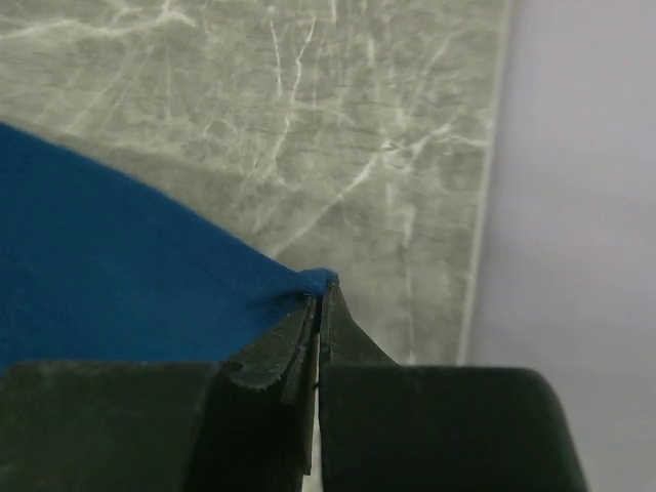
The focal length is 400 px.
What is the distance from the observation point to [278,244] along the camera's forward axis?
10.82 inches

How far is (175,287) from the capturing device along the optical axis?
0.23m

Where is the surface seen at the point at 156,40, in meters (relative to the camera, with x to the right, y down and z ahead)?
(-0.118, -0.134, 0.262)

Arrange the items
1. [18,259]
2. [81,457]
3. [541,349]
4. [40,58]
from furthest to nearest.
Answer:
[541,349]
[40,58]
[18,259]
[81,457]

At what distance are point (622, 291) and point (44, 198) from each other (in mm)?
380

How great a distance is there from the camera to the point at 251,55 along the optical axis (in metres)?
0.28

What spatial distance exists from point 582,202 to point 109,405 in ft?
1.09

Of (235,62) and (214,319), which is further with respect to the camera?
(235,62)

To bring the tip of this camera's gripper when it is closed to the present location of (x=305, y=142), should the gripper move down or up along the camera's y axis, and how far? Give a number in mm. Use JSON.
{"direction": "up", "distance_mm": 90}

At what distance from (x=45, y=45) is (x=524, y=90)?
35.0 cm

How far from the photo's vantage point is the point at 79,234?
22.4 cm

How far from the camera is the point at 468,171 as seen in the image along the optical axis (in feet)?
1.05

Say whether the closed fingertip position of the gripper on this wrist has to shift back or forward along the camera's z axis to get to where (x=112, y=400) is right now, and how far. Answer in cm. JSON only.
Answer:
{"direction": "back", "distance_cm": 11.7}

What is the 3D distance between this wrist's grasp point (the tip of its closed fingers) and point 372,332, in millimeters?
150

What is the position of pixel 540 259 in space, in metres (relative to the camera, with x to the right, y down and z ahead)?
(0.154, 0.012, 0.301)

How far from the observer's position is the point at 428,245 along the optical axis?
0.31 metres

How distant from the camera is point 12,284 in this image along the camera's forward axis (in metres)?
0.22

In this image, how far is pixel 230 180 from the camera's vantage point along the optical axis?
0.882 feet

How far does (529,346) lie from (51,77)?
0.37 m

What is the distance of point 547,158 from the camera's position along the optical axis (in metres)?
0.31

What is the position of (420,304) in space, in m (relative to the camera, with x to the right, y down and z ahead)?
(0.063, 0.046, 0.301)

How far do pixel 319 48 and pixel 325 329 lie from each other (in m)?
0.25

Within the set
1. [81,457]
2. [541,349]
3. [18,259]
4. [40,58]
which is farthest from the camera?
[541,349]

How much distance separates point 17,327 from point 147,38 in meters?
0.19

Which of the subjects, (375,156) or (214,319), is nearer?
(214,319)

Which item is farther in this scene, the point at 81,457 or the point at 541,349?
the point at 541,349

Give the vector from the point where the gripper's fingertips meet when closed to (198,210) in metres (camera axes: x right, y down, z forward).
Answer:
(-0.084, -0.040, 0.113)
